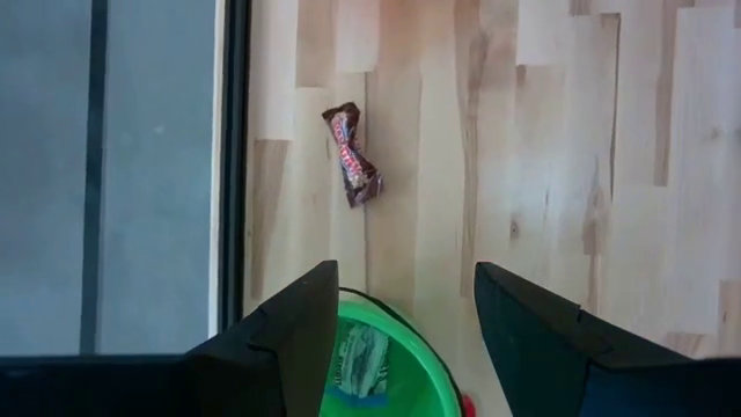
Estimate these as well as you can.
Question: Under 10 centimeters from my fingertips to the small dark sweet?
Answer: no

